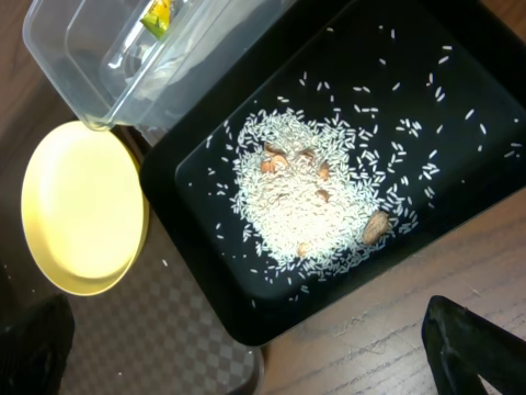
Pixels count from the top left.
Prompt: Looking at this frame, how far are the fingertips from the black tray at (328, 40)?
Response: 25.6 centimeters.

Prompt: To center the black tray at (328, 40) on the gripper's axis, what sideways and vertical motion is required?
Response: Right: 6.6 centimeters, then up: 6.7 centimeters.

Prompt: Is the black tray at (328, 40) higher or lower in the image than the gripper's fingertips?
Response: Higher.

